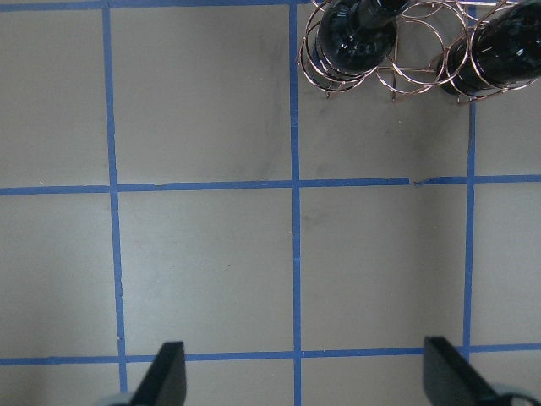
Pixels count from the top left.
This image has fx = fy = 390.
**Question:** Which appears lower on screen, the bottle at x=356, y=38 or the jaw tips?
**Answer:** The jaw tips.

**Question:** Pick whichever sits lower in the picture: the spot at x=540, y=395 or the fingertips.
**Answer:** The spot at x=540, y=395.

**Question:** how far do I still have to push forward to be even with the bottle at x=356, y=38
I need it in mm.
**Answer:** Roughly 194 millimeters.

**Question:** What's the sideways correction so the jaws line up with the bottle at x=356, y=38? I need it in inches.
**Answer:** Right: 2.4 inches.

